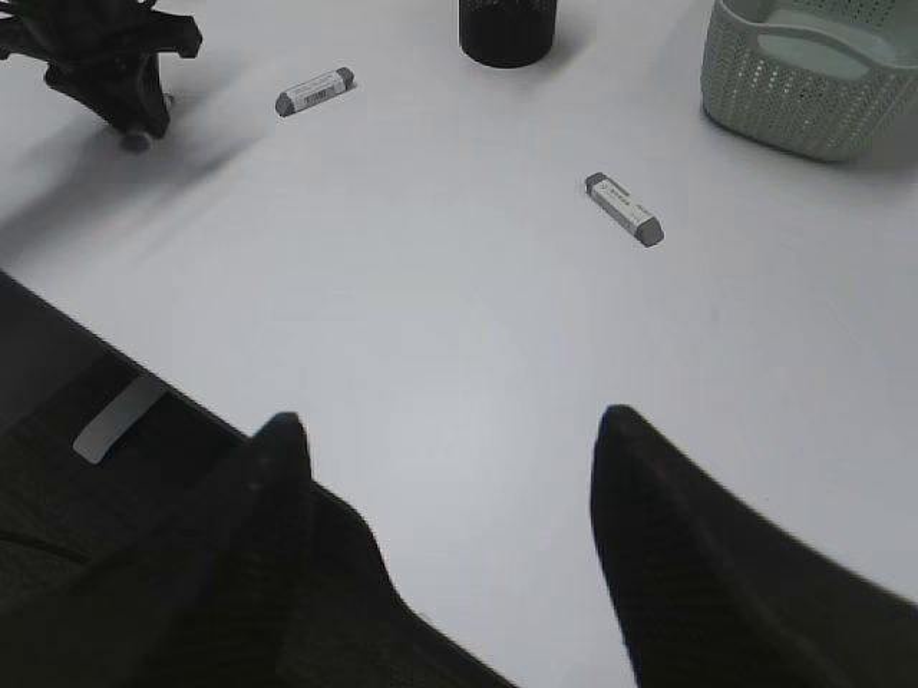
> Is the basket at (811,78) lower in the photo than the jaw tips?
No.
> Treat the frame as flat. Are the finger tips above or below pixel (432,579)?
Above.
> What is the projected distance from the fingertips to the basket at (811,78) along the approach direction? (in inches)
14.1 in.
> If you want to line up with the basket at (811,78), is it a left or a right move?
Right.
